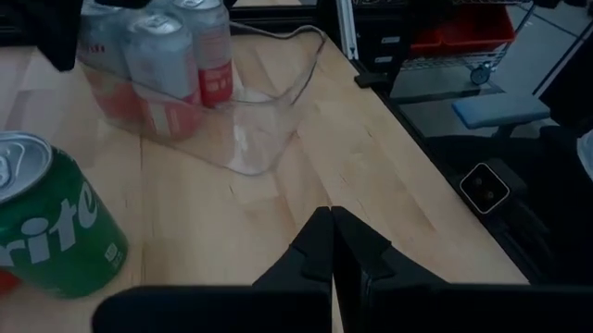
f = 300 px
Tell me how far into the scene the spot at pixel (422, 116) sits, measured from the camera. roughly 1.991 metres
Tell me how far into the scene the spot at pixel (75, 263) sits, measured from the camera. roughly 0.195 metres
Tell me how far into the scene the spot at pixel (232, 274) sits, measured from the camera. roughly 0.257 metres
